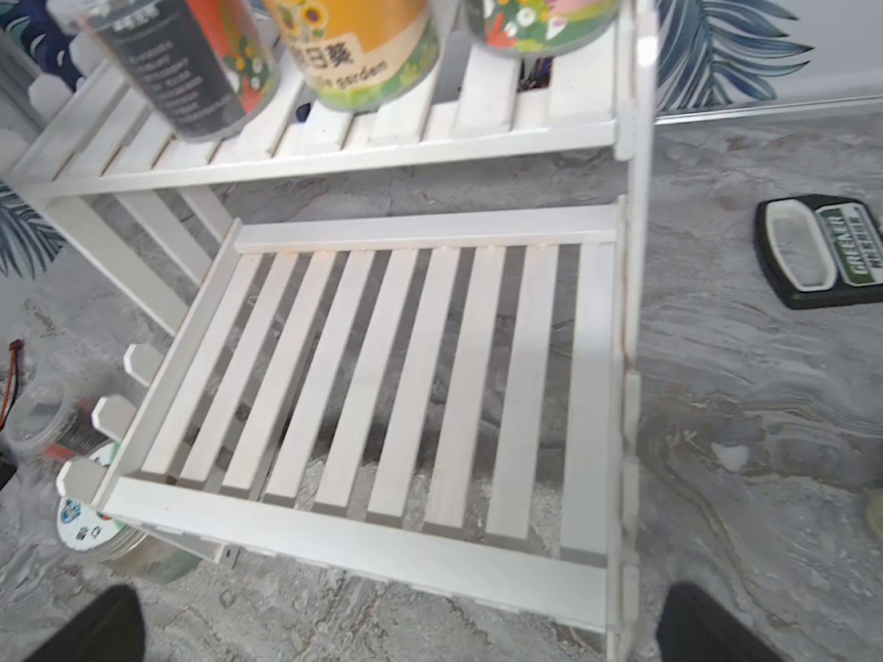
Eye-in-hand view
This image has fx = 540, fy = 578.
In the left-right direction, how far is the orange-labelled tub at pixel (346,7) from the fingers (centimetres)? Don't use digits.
left by two centimetres
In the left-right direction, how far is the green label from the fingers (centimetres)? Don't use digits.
right by thirty-two centimetres
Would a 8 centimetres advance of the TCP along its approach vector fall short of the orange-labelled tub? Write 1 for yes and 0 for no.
1
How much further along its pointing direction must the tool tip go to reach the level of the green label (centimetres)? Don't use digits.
thirty-one centimetres
